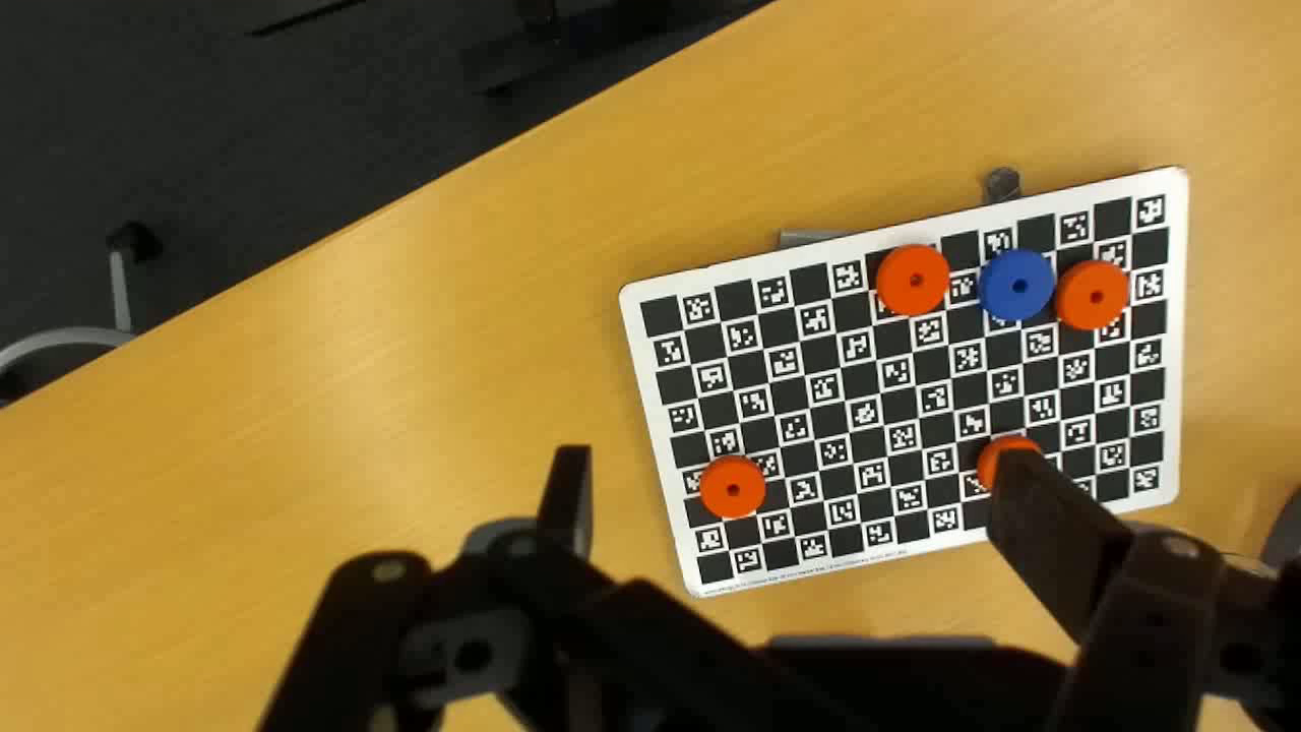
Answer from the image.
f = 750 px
### Tell me if the blue disc at (1001,289) would slide into a 0.9 inches opening without touching the sides. Reply YES or NO.
NO

### The blue disc at (1001,289) — depth? Reply in plain English.
It's about 15.2 inches away.

### Range to the checkered board at (885,408)? Reply in plain English.
The checkered board at (885,408) sits about 16.4 inches away.

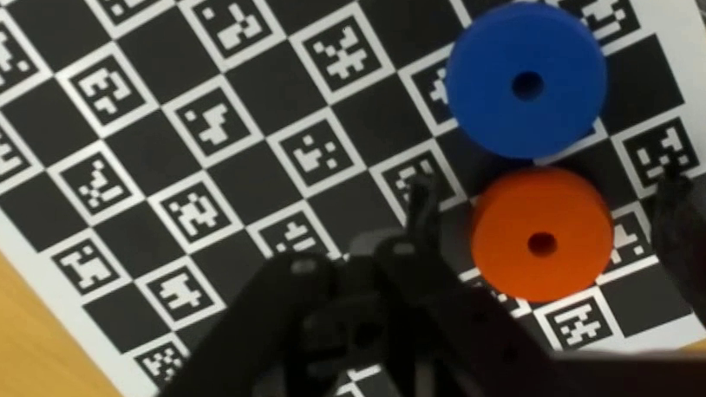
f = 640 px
### Tell me if the orange disc at (541,214) would slide into a 0.9 inches opening without touching the sides. Reply YES or NO.
NO

### The orange disc at (541,214) — depth? Reply in plain English.
It's about 6.2 inches away.

### Range to the blue disc at (527,54)? Reply in plain English.
The blue disc at (527,54) sits about 5.7 inches away.

